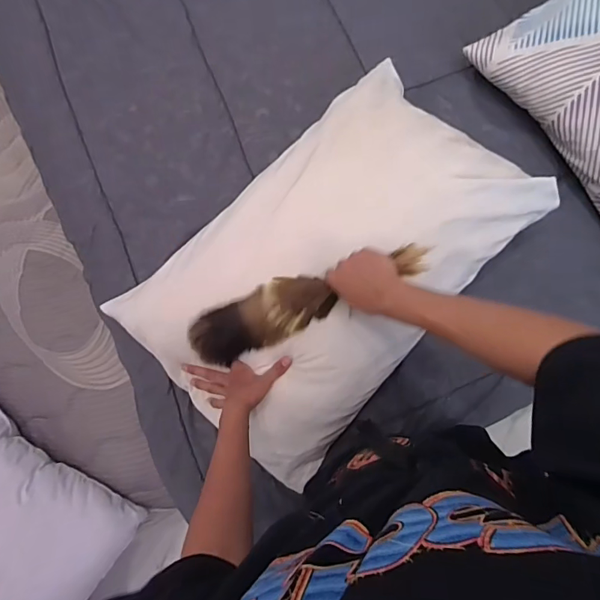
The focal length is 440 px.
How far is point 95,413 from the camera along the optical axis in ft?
3.362

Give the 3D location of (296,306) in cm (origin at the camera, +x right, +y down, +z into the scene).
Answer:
(-0.6, 1.0, 64.4)

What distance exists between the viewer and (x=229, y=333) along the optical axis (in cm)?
66.5

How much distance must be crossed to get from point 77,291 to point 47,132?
1.312 ft

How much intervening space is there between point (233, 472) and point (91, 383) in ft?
2.344

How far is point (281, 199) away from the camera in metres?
0.676

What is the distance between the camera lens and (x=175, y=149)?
85.4 centimetres

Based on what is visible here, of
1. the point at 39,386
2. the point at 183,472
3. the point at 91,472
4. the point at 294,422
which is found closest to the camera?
the point at 294,422

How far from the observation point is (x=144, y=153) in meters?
0.852

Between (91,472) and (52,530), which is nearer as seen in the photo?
(52,530)

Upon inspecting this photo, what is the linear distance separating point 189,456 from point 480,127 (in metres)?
0.820

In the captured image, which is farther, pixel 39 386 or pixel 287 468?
pixel 39 386

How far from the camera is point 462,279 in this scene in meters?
0.707

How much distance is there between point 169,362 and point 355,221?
0.369 meters

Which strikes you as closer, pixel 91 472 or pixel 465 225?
pixel 465 225

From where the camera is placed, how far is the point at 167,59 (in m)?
0.887

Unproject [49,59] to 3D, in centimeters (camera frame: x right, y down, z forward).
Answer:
(-49.8, -47.8, 87.2)

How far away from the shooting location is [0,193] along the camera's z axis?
3.759ft

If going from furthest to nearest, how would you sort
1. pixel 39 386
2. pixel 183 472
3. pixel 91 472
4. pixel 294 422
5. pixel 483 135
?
pixel 39 386
pixel 91 472
pixel 483 135
pixel 183 472
pixel 294 422

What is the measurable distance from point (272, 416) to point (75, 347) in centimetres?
68.4

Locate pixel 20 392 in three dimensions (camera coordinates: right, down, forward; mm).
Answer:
(-692, 230, 1085)

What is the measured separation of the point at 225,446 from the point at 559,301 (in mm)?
635

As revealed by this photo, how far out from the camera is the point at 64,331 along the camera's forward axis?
43.41 inches
